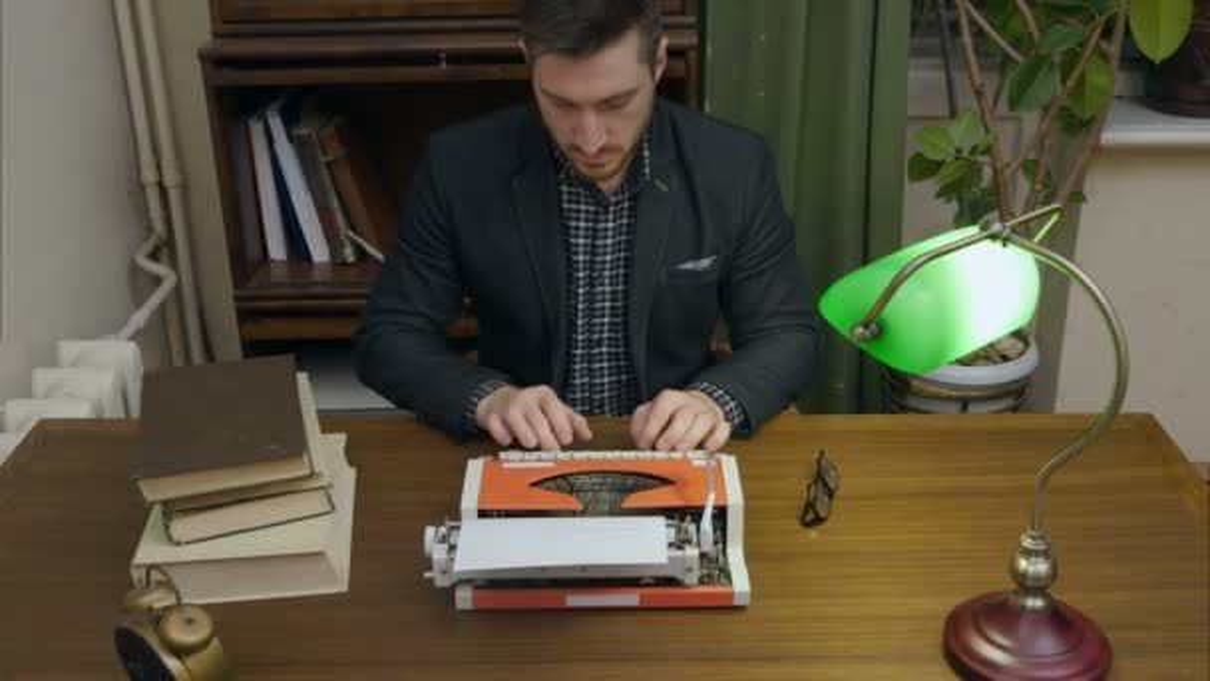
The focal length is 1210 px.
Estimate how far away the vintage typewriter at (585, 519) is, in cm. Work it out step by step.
Endpoints: (423, 534), (745, 530)
Physical size: about 29.2 cm
Size in pixels = sqrt((745 - 423)^2 + (534 - 530)^2) = 322 px
Depth = focal length * physical size / size in pixels = 1210 * 29.2 / 322 = 109.7 cm
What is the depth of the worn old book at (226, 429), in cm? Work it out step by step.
Endpoints: (135, 448), (307, 422)
Physical size: about 16.4 cm
Size in pixels = sqrt((307 - 135)^2 + (448 - 422)^2) = 174 px
Depth = focal length * physical size / size in pixels = 1210 * 16.4 / 174 = 114.0 cm
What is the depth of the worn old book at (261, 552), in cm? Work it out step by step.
Endpoints: (131, 556), (351, 555)
Physical size: about 20.4 cm
Size in pixels = sqrt((351 - 131)^2 + (556 - 555)^2) = 220 px
Depth = focal length * physical size / size in pixels = 1210 * 20.4 / 220 = 112.2 cm
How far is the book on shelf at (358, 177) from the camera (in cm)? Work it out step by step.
Endpoints: (317, 131), (391, 247)
Physical size: about 26.9 cm
Size in pixels = sqrt((391 - 317)^2 + (247 - 131)^2) = 138 px
Depth = focal length * physical size / size in pixels = 1210 * 26.9 / 138 = 235.9 cm
